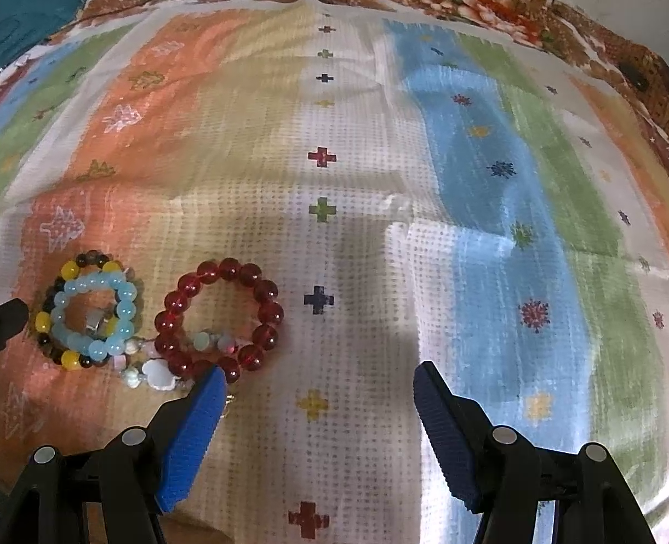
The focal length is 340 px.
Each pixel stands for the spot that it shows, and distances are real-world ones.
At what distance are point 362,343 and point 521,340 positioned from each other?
0.100 m

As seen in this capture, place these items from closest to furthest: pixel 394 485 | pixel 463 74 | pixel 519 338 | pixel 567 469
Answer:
pixel 567 469, pixel 394 485, pixel 519 338, pixel 463 74

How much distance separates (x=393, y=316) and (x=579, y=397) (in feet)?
0.468

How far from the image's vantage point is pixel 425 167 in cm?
23.3

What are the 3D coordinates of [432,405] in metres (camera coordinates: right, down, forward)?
(0.031, 0.042, 0.098)

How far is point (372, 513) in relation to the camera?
126 millimetres

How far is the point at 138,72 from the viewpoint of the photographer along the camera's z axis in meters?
0.276

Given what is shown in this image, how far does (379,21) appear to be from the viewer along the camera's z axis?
0.371 m

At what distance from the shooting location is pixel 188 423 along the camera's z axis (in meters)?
0.080

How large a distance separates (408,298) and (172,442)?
138 millimetres

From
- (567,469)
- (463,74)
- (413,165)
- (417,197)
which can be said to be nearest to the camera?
(567,469)

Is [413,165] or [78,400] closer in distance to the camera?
[78,400]

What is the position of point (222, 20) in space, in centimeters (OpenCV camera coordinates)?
(-14.6, -33.9, 34.0)

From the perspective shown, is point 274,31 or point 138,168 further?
point 274,31

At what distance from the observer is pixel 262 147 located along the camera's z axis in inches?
8.97

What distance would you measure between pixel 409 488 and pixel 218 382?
0.334ft

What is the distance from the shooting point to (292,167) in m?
0.221

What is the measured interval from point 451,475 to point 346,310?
0.112 meters

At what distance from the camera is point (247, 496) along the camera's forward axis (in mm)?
132

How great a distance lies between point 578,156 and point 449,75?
0.558 feet

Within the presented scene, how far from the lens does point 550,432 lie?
15.6 cm

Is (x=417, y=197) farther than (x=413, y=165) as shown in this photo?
No

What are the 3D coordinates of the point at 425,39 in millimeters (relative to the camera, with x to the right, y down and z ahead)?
(122, -309, 357)
